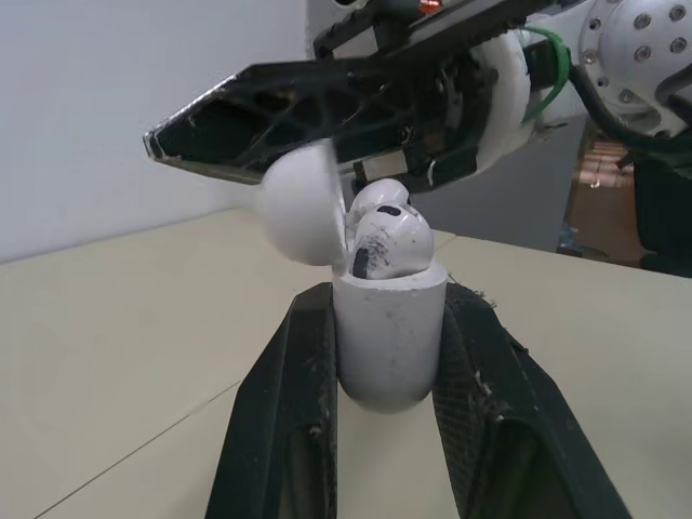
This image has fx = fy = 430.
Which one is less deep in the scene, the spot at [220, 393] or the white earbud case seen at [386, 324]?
white earbud case seen at [386, 324]
